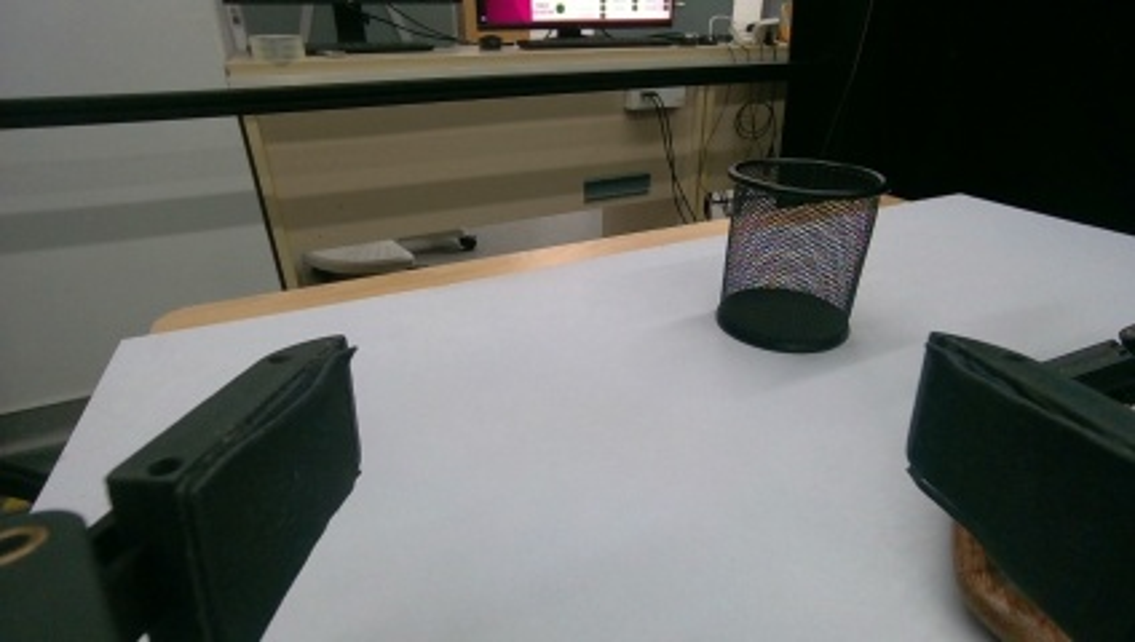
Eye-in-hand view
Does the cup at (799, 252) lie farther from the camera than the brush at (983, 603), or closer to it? farther
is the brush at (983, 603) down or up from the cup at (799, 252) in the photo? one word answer down
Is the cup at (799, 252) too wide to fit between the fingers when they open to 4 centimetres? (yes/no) yes
